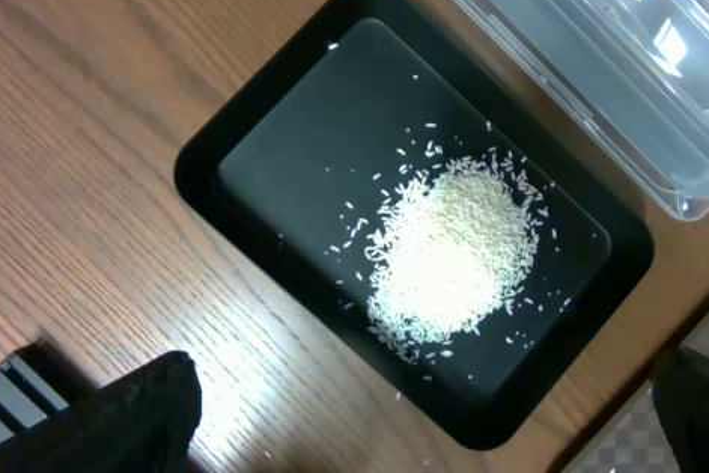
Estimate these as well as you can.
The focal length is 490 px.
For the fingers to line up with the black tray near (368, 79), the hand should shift 4.0 cm left.
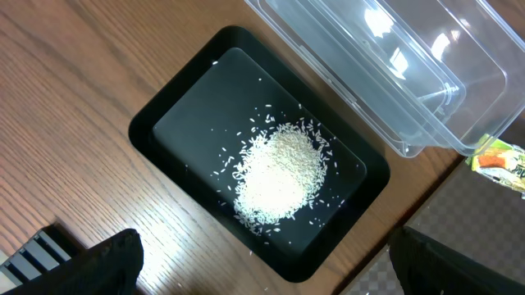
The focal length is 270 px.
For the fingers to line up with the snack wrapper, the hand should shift 31.9 cm right.
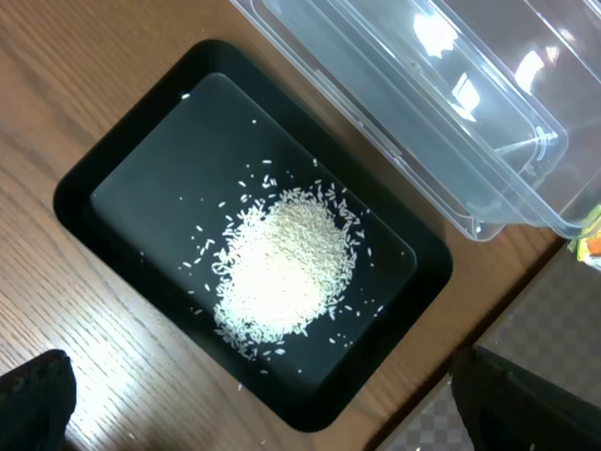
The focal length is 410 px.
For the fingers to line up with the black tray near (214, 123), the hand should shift 4.0 cm left.
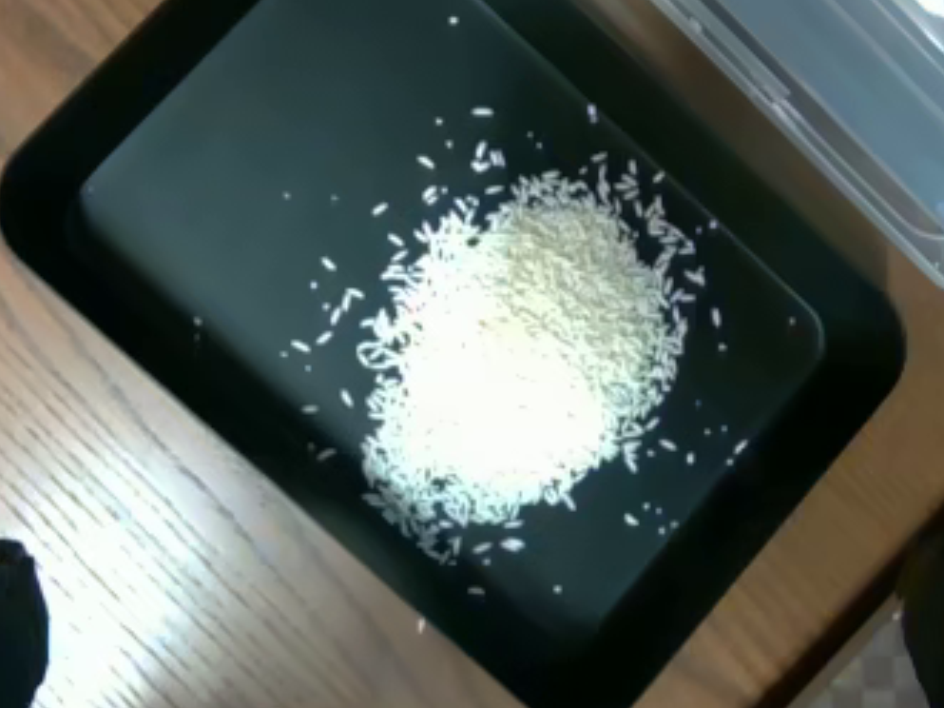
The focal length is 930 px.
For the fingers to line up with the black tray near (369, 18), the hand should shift 3.7 cm left.
